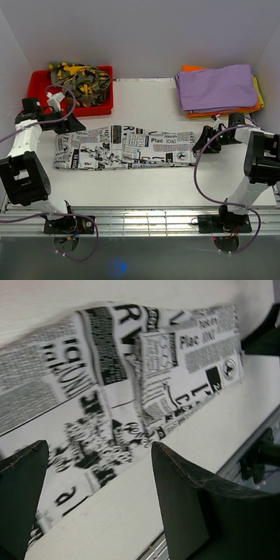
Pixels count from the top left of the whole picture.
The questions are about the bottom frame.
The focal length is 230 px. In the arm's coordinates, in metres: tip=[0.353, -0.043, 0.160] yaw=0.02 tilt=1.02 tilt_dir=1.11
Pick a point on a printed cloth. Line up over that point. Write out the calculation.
Printed cloth: pixel (100, 366)
Where the gripper would land: (30, 433)
Gap right in the image ≈ 0.088 m
Gap up in the image ≈ 0.083 m
Image right, in the arm's axes = (cos(yaw), sin(yaw)) = (cos(0.02), sin(0.02)) = (1.000, 0.020)
Image up, in the arm's axes = (-sin(yaw), cos(yaw)) = (-0.020, 1.000)
Move = gap right × image right + gap up × image up = 0.088 × (1.000, 0.020) + 0.083 × (-0.020, 1.000) = (0.086, 0.085) m
Target = tip + move = (0.353, -0.043) + (0.086, 0.085) = (0.439, 0.042) m
Distance to move = √(0.086² + 0.085²) = 0.121 m
Lined up already (within 0.02 m)? 0.121 ≥ 0.02, so no
